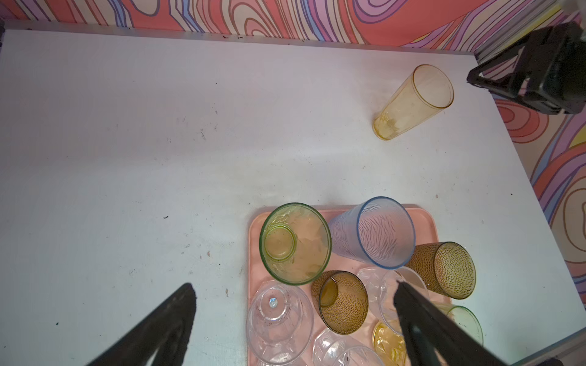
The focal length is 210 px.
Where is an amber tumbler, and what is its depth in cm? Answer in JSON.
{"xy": [442, 262], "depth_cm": 31.2}
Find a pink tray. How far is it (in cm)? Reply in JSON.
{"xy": [426, 231], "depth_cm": 43.0}
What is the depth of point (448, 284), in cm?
30.7
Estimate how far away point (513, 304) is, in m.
0.435
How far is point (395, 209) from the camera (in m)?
0.279
